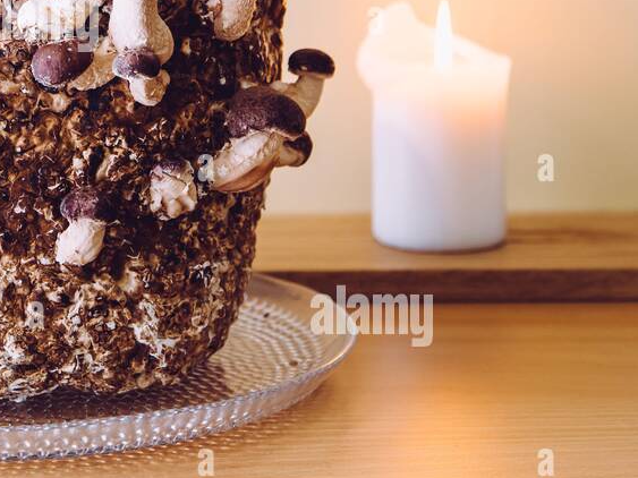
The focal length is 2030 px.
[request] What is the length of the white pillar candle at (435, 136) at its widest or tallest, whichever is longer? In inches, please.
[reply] 4.3 inches
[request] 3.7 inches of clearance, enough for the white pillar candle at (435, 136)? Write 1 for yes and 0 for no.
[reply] 1
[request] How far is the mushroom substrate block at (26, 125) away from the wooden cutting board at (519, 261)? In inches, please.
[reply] 11.5 inches
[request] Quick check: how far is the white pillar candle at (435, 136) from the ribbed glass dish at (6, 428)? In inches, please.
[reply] 11.9 inches
